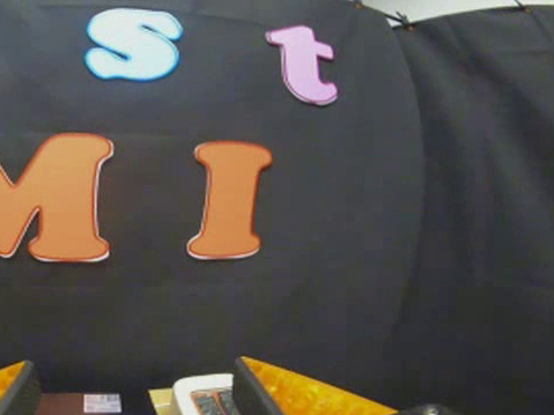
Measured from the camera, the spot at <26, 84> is 55.2 cm away.
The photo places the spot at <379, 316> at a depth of 96.4 cm.
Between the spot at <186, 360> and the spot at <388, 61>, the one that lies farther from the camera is the spot at <388, 61>.
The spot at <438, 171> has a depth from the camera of 95.8 cm.
